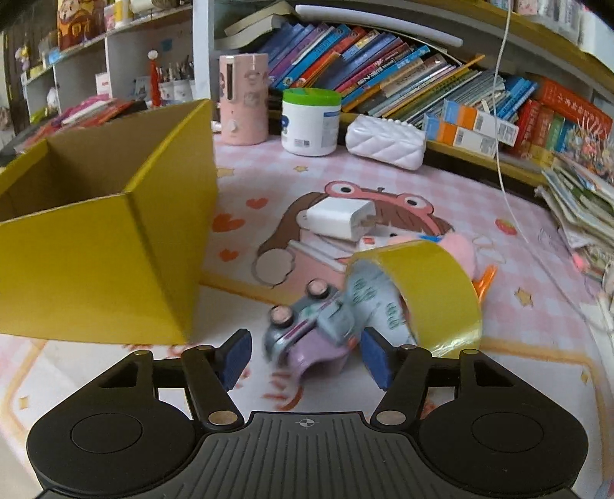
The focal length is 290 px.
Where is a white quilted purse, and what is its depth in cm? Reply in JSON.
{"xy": [386, 140], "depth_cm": 38.9}
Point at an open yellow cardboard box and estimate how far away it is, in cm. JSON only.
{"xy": [104, 246], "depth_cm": 11.4}
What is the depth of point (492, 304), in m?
0.226
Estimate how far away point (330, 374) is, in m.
0.175
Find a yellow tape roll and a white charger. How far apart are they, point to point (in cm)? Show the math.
Yellow tape roll: at (430, 292), depth ≈ 12.9 cm
White charger: at (342, 219), depth ≈ 24.5 cm
Difference across the image ≈ 6.0 cm
Depth difference = 24.5 − 12.9 = 11.6 cm
Straight-line distance = √(difference across the image² + depth difference²) = √(6.0² + 11.6²) = 13.1 cm
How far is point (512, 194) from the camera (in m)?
0.428
